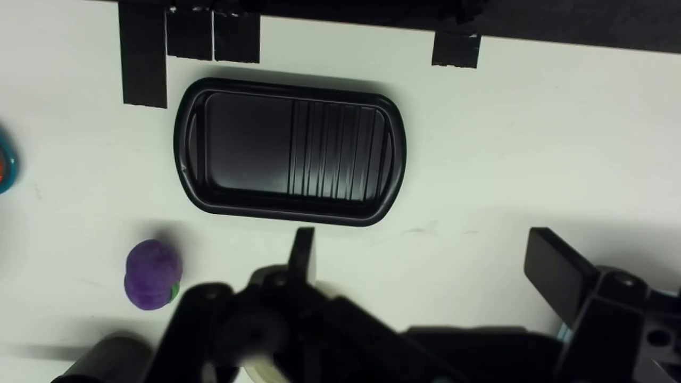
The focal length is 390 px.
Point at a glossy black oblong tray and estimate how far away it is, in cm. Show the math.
Pixel: (291, 150)
Opposite edges: (174, 142), (405, 163)
Size in the image = √((405 - 174)² + (163 - 142)²) = 232 px
True size ≈ 25.7 cm
Distance from the camera = focal length · true size / size in the image = 390 · 25.7 / 232 = 43.2 cm
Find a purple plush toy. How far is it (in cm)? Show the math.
Pixel: (155, 262)
Opposite edges: (149, 309), (157, 240)
Size in the image = √((157 - 149)² + (309 - 240)²) = 69 px
True size ≈ 8.2 cm
Distance from the camera = focal length · true size / size in the image = 390 · 8.2 / 69 = 46.3 cm
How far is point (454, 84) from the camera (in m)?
0.435
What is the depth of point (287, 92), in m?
0.429
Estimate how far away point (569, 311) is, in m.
0.130
